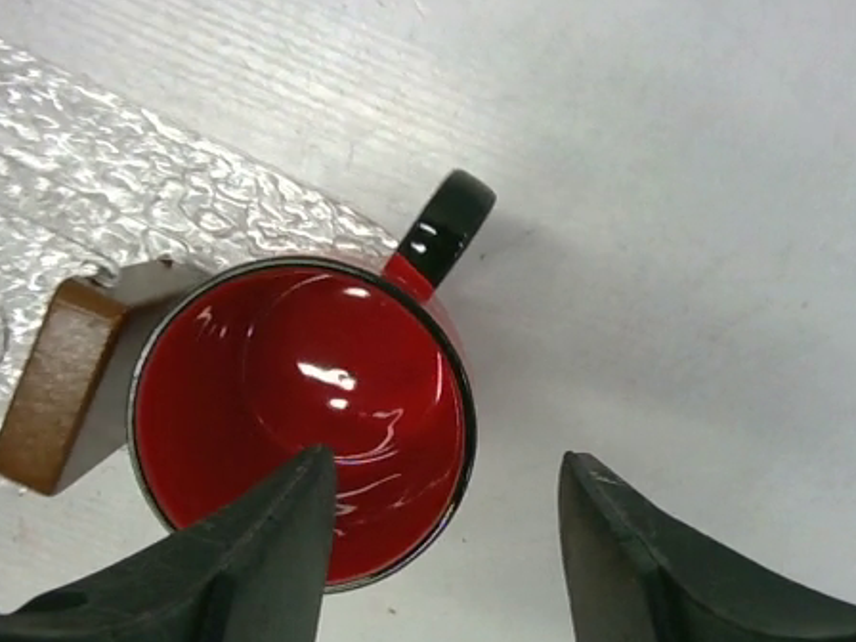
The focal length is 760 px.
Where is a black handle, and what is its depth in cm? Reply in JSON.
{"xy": [451, 220], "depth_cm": 18.7}
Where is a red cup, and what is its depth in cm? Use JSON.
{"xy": [291, 354], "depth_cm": 26.2}
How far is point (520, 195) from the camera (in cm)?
26.5
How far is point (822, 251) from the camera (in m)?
0.269
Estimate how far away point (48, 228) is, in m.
0.263
